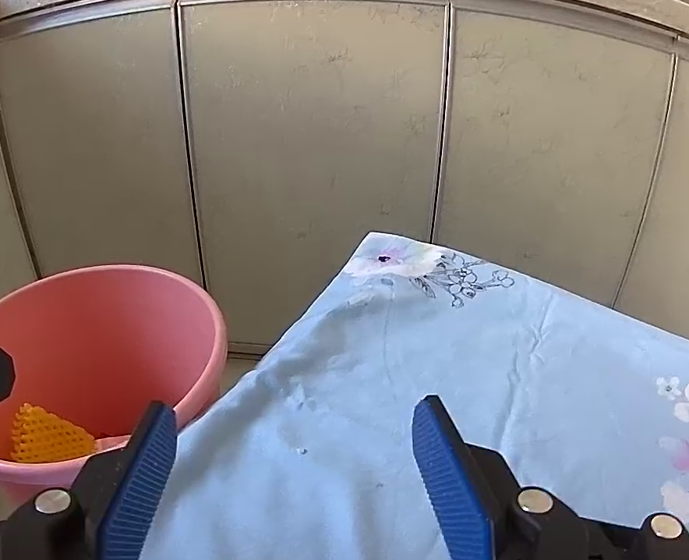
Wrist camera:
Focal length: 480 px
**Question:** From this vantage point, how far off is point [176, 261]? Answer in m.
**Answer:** 0.834 m

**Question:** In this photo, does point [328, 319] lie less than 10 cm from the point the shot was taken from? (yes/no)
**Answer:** no

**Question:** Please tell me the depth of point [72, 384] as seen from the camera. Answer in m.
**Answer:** 0.392 m

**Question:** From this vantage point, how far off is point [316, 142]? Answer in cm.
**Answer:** 70.9 cm

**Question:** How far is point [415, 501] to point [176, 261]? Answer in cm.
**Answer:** 71.0 cm

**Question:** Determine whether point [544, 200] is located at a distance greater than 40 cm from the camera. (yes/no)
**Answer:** yes

